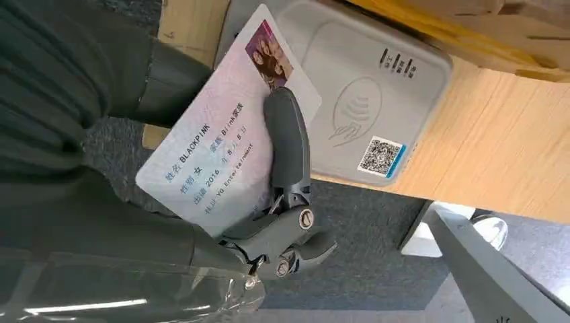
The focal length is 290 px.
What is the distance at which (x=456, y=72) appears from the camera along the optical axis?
0.639 feet

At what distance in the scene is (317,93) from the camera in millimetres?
148

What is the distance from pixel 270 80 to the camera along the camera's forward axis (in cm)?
12.8

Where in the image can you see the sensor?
(377, 87)

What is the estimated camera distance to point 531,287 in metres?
0.98

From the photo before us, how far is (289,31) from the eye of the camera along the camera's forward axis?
0.437ft

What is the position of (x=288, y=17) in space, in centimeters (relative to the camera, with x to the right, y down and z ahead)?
(0.1, -6.6, 13.1)

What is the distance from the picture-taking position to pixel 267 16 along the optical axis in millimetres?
122

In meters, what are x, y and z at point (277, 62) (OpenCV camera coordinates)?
(-0.004, -0.045, 0.129)

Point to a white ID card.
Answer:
(215, 161)

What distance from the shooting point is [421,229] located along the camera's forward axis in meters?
1.25

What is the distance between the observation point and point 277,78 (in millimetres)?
130

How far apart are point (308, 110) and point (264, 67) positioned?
0.03 metres
